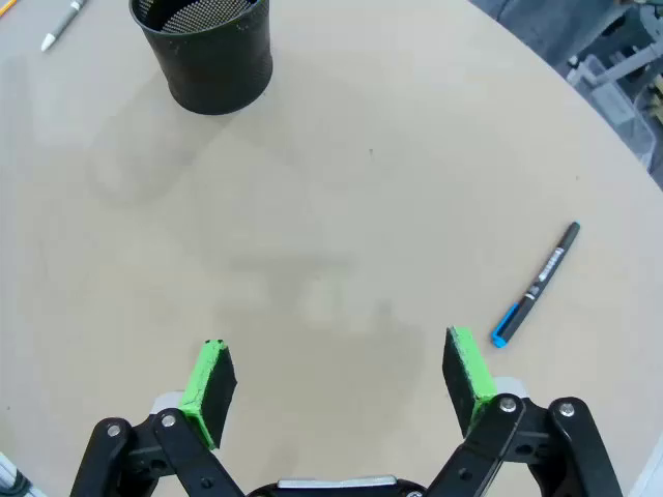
[INFO] the spot at pixel (592, 431) camera distance (mm): 73
[INFO] nearer of the spot at pixel (473, 383) and the spot at pixel (314, 258): spot at pixel (473, 383)
[INFO] depth at the spot at pixel (74, 179) (mm): 231
